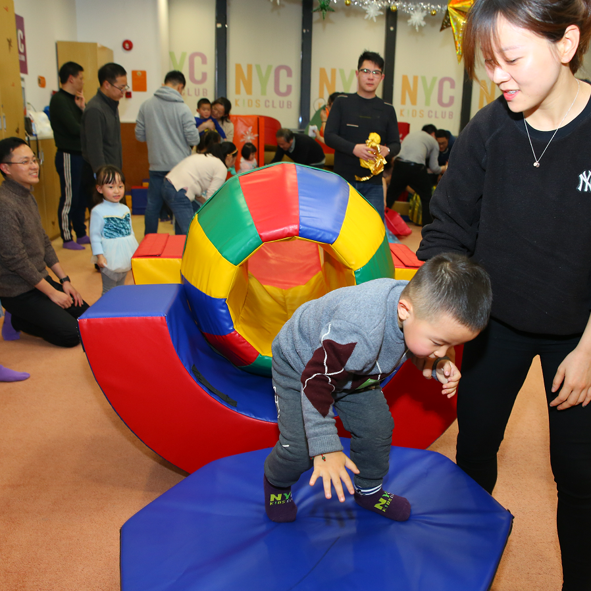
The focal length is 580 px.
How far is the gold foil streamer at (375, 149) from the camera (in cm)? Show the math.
Edges: (376, 132), (359, 181)
Real span ≈ 32.9 cm
Apparent span = √((376 - 359)² + (181 - 132)²) = 52 px
Distance = focal length · real span / apparent span = 580 · 32.9 / 52 = 367.0 cm
